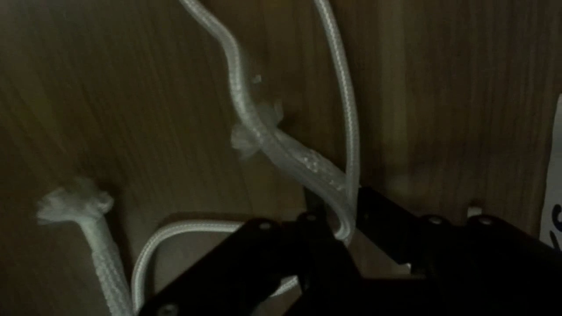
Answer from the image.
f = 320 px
<question>What depth would a depth sensor at the camera report for the spot at pixel (296, 200)? Measure in cm. Round it. Answer in a sentence.</question>
<answer>The distance from the camera to the spot at pixel (296, 200) is 18 centimeters.</answer>
<question>What's the distance to the spot at pixel (185, 60) from the camera position? Measure in cm. Round it. Answer in a sentence.</question>
<answer>The camera is separated from the spot at pixel (185, 60) by 16 centimeters.</answer>
<question>Depth estimate for the spot at pixel (506, 206), please. Measure in cm. Round it. Answer in a sentence.</question>
<answer>From the lens, the spot at pixel (506, 206) is about 18 centimeters away.</answer>
<question>the depth at the spot at pixel (354, 118)? Measure in cm. Round it. Answer in a sentence.</question>
<answer>The camera is separated from the spot at pixel (354, 118) by 16 centimeters.</answer>
